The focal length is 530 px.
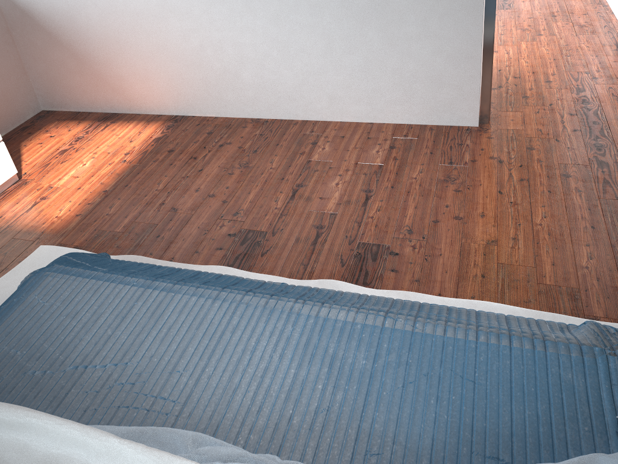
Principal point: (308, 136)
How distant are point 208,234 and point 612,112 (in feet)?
7.20

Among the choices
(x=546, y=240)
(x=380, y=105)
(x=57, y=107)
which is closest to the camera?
(x=546, y=240)

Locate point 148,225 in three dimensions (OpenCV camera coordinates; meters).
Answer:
(-0.74, 0.41, 2.43)

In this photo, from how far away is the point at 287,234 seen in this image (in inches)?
88.8

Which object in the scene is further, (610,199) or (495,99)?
(495,99)

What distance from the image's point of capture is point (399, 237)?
215cm

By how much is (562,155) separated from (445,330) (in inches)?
58.4

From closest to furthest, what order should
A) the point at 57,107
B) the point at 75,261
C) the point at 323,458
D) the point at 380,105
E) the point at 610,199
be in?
the point at 323,458 < the point at 75,261 < the point at 610,199 < the point at 380,105 < the point at 57,107

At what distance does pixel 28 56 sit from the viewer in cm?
357

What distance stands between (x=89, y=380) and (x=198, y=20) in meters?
2.11

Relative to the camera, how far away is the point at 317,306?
1505 mm

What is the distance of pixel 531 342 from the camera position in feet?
4.31

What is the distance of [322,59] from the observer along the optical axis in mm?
2923

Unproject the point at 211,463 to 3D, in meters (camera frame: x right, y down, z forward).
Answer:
(-0.20, 0.66, 1.07)

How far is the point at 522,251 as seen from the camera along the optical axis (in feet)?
6.58

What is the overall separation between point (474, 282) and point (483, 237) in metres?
0.25

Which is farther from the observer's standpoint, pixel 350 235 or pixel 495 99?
pixel 495 99

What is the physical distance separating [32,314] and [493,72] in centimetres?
290

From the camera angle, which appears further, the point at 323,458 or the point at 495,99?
the point at 495,99

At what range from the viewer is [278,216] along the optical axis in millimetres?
2371

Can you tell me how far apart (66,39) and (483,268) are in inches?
113

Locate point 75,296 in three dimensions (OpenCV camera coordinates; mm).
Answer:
(-731, 501, 1646)

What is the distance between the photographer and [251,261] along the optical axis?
2.14 metres
